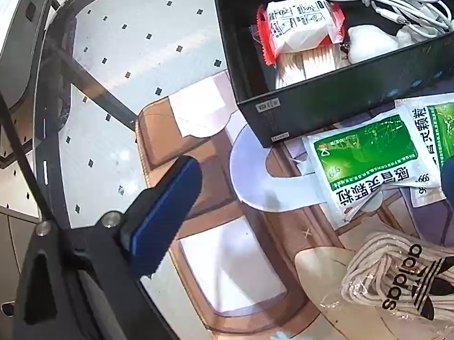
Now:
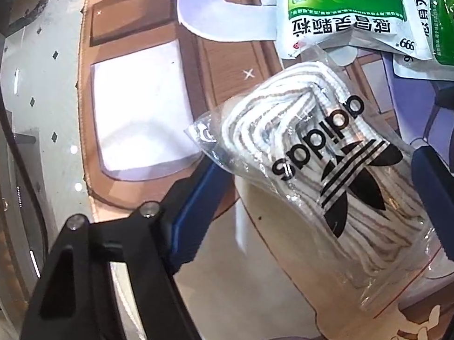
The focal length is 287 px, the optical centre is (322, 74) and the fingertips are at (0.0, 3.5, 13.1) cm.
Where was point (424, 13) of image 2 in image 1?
[431, 148]
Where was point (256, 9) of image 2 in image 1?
[298, 179]
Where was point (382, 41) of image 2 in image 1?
[403, 184]
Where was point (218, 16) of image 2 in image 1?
[271, 192]
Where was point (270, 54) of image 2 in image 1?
[318, 214]
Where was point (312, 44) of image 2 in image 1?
[357, 208]
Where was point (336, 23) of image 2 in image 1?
[369, 187]
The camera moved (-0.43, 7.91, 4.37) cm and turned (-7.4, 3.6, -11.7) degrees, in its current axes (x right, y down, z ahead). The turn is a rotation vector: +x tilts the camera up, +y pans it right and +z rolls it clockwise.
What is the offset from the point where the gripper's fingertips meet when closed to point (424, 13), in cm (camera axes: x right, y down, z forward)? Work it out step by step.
Match in image 1: (431, 148)
Lens distortion: too large to triangulate
Depth ≈ 15.8 cm
Right of the camera ≈ 6.0 cm
Down from the camera ≈ -3.5 cm
From the fingertips = (right, down, depth) − fingertips = (6.0, -3.5, 15.8) − (0.0, 3.5, 13.1) = (6.0, -7.0, 2.7) cm
Between the fingers? no
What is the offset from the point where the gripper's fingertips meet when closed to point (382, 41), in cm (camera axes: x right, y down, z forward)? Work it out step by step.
Match in image 1: (403, 184)
Lens distortion: too large to triangulate
Depth ≈ 14.4 cm
Right of the camera = (x − centre x) × depth ÷ focal length = (382 − 322) × 14.4 ÷ 287 = 3.0 cm
Down from the camera = (y − centre y) × depth ÷ focal length = (41 − 74) × 14.4 ÷ 287 = -1.7 cm
From the fingertips = (right, down, depth) − fingertips = (3.0, -1.7, 14.4) − (0.0, 3.5, 13.1) = (3.0, -5.2, 1.3) cm
Between the fingers? no
